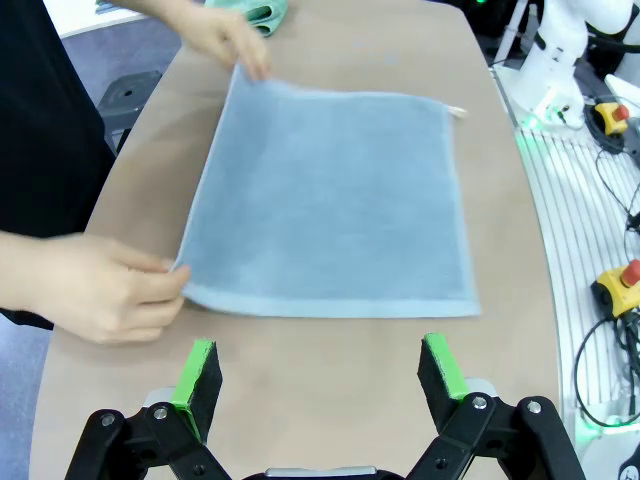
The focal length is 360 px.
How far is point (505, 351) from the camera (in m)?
0.346
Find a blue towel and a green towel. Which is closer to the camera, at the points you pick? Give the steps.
Blue towel: at (325, 214), depth ≈ 42.3 cm
Green towel: at (265, 14), depth ≈ 61.8 cm
Depths: 42.3 < 61.8
Closer: blue towel
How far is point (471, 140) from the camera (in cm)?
48.7
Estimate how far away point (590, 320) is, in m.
0.499
